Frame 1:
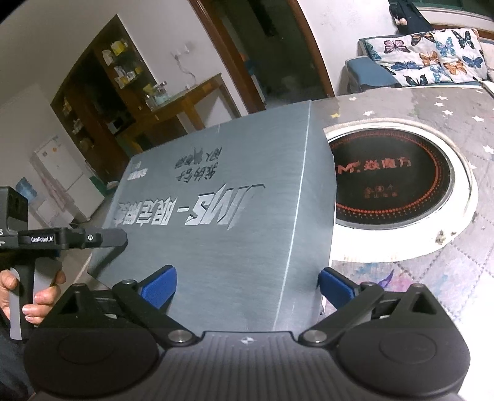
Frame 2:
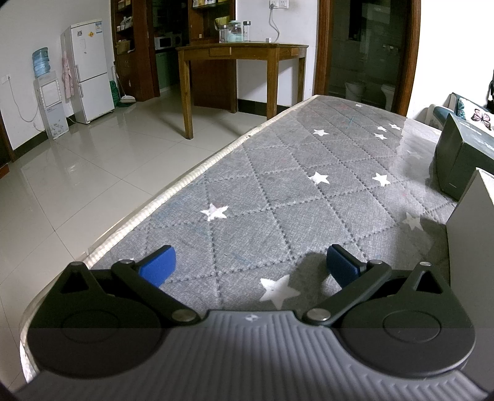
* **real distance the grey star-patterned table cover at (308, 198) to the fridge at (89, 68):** 3.26 meters
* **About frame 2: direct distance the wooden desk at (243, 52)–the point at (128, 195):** 1.11 meters
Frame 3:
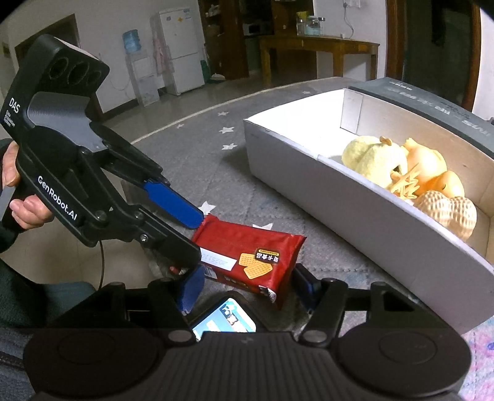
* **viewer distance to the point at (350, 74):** 1.81 meters
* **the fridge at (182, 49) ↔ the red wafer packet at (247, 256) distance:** 3.63 meters
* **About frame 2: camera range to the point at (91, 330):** 0.04 meters
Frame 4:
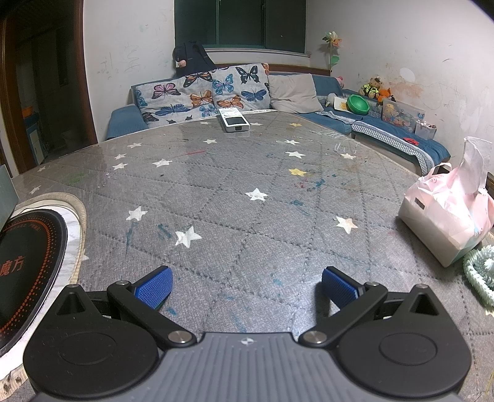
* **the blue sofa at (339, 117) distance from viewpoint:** 1.90 meters
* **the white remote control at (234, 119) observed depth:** 0.42 meters
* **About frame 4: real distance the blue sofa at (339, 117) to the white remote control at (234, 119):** 1.87 meters
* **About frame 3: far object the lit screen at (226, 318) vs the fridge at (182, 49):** the fridge
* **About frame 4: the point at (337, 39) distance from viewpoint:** 2.17 meters
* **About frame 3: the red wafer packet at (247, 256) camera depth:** 0.15 meters
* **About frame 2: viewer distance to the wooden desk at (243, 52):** 1.23 meters
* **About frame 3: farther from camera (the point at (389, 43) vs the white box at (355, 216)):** the point at (389, 43)
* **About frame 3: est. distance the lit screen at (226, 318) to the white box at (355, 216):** 0.11 meters
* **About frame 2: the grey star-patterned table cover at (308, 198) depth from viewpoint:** 0.21 meters
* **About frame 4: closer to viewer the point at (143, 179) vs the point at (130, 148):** the point at (143, 179)
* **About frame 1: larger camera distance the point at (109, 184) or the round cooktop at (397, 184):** the point at (109, 184)
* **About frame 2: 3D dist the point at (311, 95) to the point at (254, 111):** 0.64 meters
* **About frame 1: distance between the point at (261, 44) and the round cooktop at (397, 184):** 3.82 meters
